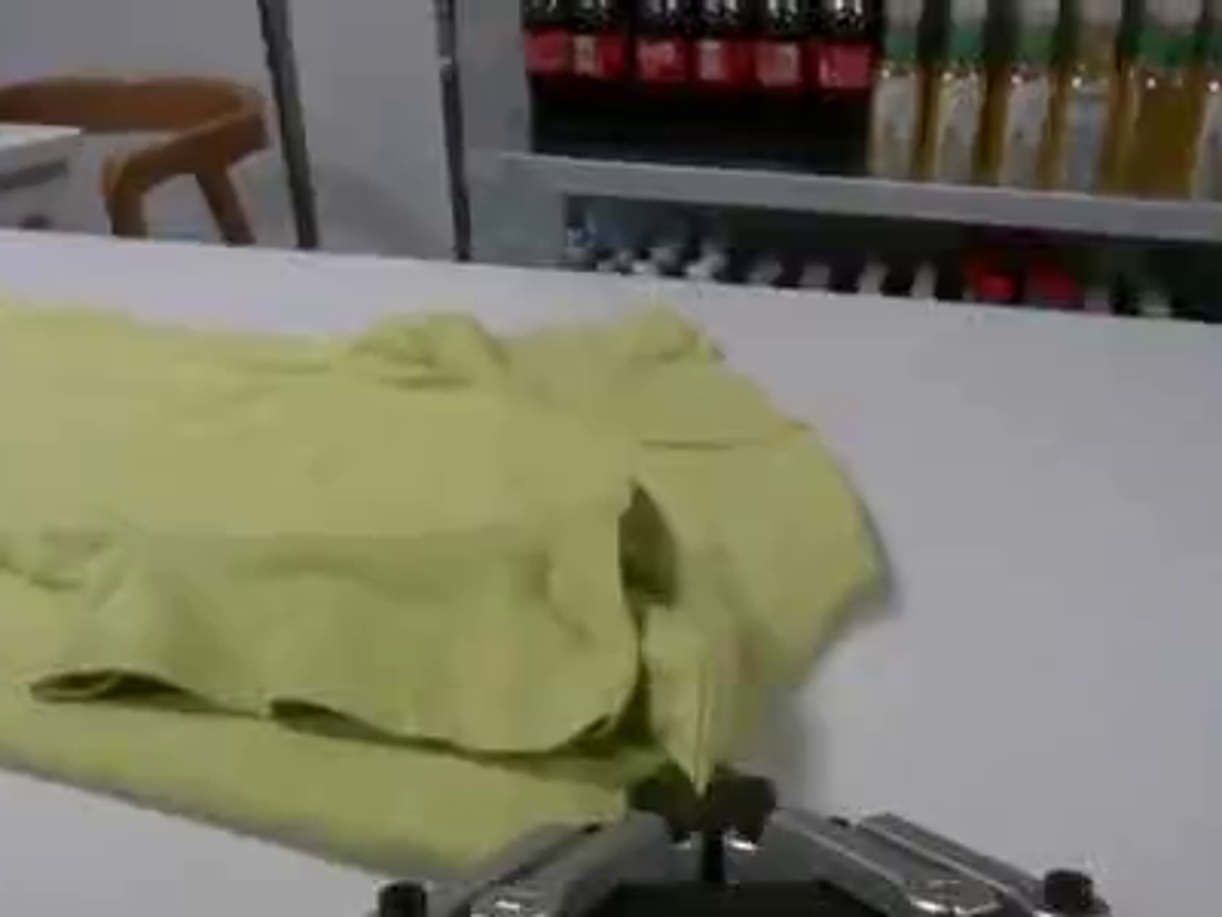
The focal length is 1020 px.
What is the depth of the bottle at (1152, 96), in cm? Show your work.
Physical size ≈ 8.3 cm
Endpoints: (1124, 93), (1200, 101)
Size in pixels = √((1200 − 1124)² + (101 − 93)²) = 76 px
Distance = focal length × physical size ÷ size in pixels = 1020 × 8.3 ÷ 76 = 111.4 cm
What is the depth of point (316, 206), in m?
2.023
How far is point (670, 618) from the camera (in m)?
0.286
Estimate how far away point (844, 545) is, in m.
0.337
